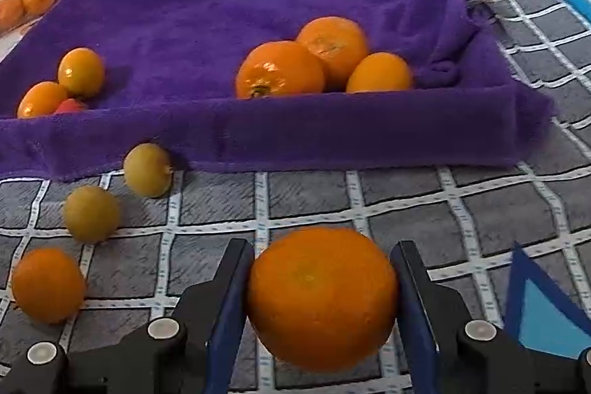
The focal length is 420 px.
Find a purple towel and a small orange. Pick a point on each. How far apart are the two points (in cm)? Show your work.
Purple towel: at (173, 33), depth: about 29.7 cm
Small orange: at (278, 66), depth: about 19.0 cm
Gap in the image plane: about 10.6 cm
Depth gap = 29.7 - 19.0 = 10.7 cm
Distance = sqrt(gap in the image plane^2 + depth gap^2) = sqrt(10.6^2 + 10.7^2) = 15.1 cm
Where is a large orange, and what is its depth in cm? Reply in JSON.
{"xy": [319, 288], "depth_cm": 9.3}
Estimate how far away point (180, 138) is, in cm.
18.5
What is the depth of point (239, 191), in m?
0.19
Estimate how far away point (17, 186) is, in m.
0.19
